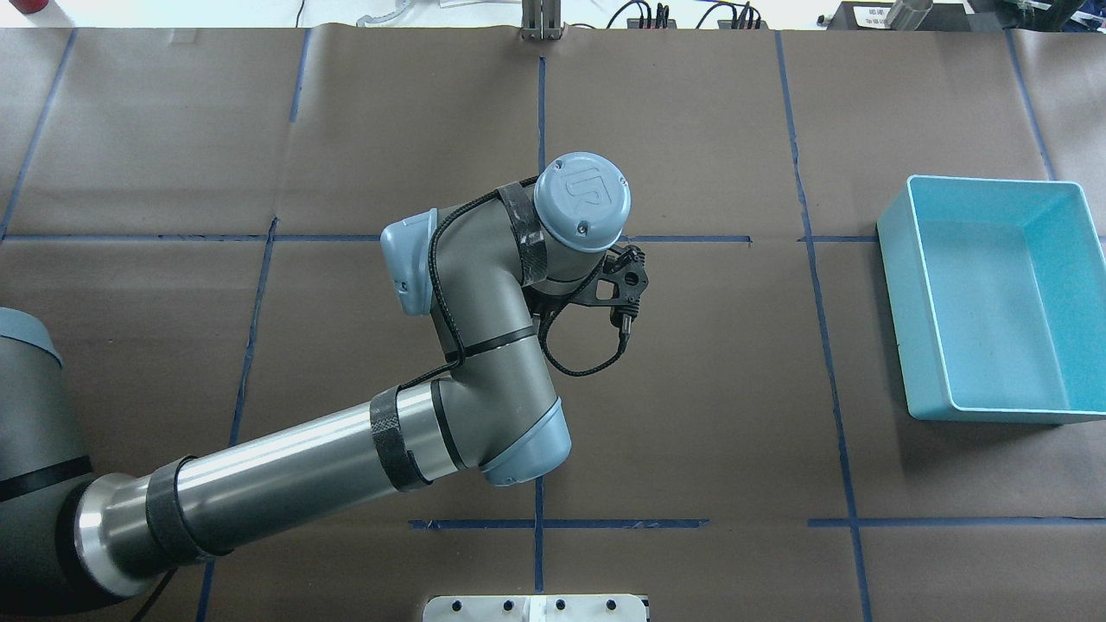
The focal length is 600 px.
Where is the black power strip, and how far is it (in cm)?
(632, 15), 118.4 cm
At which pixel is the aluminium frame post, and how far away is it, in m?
(541, 20), 0.992 m
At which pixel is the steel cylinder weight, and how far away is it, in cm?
(904, 15), 107.6 cm
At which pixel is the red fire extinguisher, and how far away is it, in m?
(24, 6), 1.161 m
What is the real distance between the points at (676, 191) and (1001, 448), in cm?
55.9
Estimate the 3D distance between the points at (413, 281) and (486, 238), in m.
0.063
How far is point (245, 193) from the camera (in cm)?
92.7
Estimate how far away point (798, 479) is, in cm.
78.2
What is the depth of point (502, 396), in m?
0.450
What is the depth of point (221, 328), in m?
0.849
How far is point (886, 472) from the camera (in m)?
0.788
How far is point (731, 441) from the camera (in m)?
0.795
